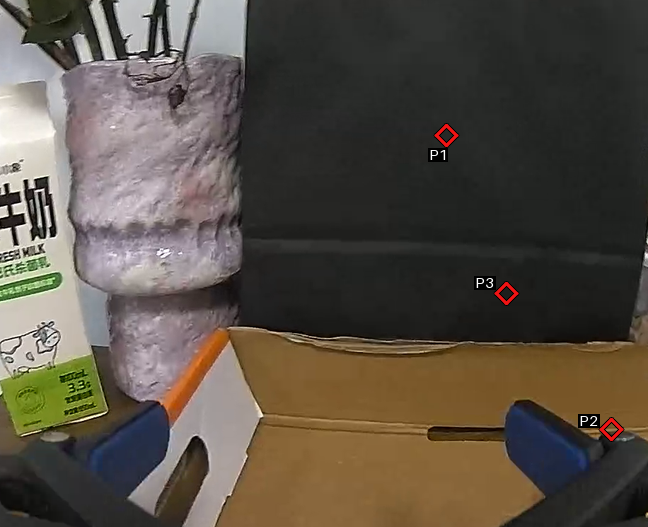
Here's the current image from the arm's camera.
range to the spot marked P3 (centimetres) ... 30.7
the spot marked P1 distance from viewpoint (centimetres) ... 28.8
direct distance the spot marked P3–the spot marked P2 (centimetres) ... 12.9
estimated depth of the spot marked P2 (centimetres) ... 31.2
